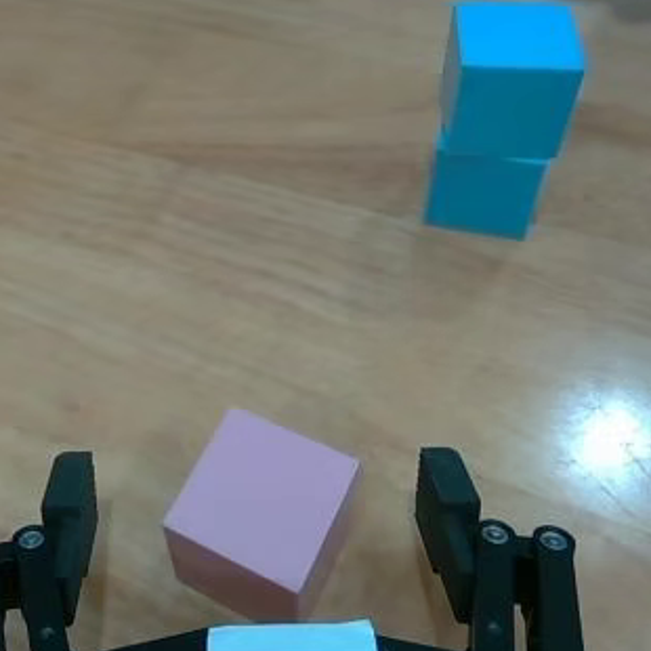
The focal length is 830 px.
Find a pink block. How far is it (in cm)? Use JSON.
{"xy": [253, 526], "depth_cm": 15.9}
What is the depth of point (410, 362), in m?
0.22
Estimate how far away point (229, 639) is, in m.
0.11
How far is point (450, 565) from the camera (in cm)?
14.9
